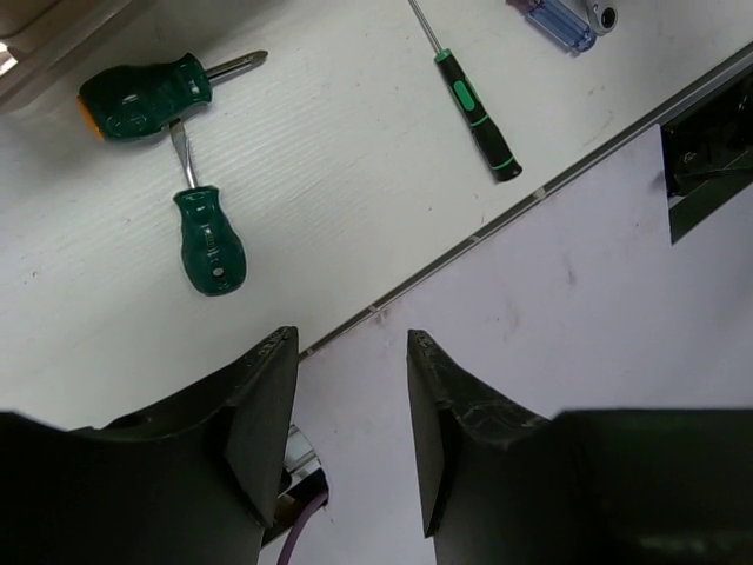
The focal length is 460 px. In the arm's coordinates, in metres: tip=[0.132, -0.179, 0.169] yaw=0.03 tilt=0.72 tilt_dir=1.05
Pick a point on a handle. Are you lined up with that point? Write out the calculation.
Handle: pixel (213, 252)
Going straight down, the gripper lands at: (255, 249)
Gap right in the image ≈ -0.028 m
Gap up in the image ≈ 0.006 m
Image right, in the arm's axes = (cos(yaw), sin(yaw)) = (cos(0.03), sin(0.03)) = (1.000, 0.030)
Image up, in the arm's axes = (-sin(yaw), cos(yaw)) = (-0.030, 1.000)
Move = gap right * image right + gap up * image up = -0.028 * (1.000, 0.030) + 0.006 * (-0.030, 1.000) = (-0.028, 0.005) m
Goal = tip + move = (0.132, -0.179) + (-0.028, 0.005) = (0.104, -0.174) m
Length of the move = sqrt((-0.028)^2 + 0.005^2) = 0.028 m
Lined up (within 0.02 m)? 0.028 >= 0.02, so no
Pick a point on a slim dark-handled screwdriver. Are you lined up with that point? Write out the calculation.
Slim dark-handled screwdriver: pixel (490, 140)
Going straight down, the gripper lands at: (255, 249)
Gap right in the image ≈ 0.160 m
Gap up in the image ≈ 0.066 m
Image right, in the arm's axes = (cos(yaw), sin(yaw)) = (cos(0.03), sin(0.03)) = (1.000, 0.030)
Image up, in the arm's axes = (-sin(yaw), cos(yaw)) = (-0.030, 1.000)
Move = gap right * image right + gap up * image up = 0.160 * (1.000, 0.030) + 0.066 * (-0.030, 1.000) = (0.158, 0.071) m
Goal = tip + move = (0.132, -0.179) + (0.158, 0.071) = (0.290, -0.108) m
Length of the move = sqrt(0.158^2 + 0.071^2) = 0.173 m
Lined up (within 0.02 m)? 0.173 >= 0.02, so no
